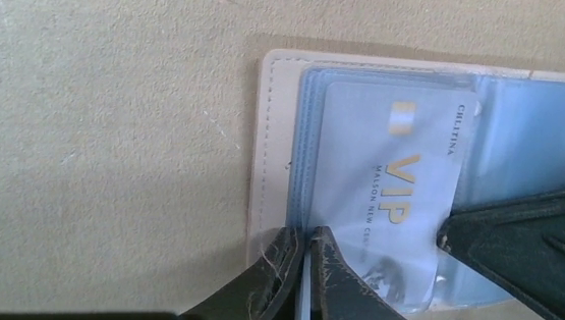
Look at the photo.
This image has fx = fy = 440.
1. What's the depth of the point at (x=110, y=292) in this frame?
(A) 212 mm (B) 145 mm
(B) 145 mm
2. Does the point at (x=425, y=67) or the point at (x=220, y=14) sit farther from the camera?
(A) the point at (x=220, y=14) (B) the point at (x=425, y=67)
(B) the point at (x=425, y=67)
3. The point at (x=425, y=67) and the point at (x=43, y=82): distance?
(A) 64 mm (B) 119 mm
(B) 119 mm
4. closer one? the point at (x=552, y=125) / the point at (x=392, y=10)
(A) the point at (x=552, y=125) (B) the point at (x=392, y=10)
(B) the point at (x=392, y=10)
5. Tell me how far it is between the point at (x=220, y=14) and the point at (x=392, y=10).
(A) 34 mm (B) 57 mm
(B) 57 mm
6. How far from the camera would you say the point at (x=43, y=82) is?
(A) 125 mm (B) 63 mm
(A) 125 mm
7. So how far away from us is the point at (x=333, y=94) in this picture?
(A) 250 mm (B) 47 mm (C) 82 mm (D) 143 mm
(D) 143 mm
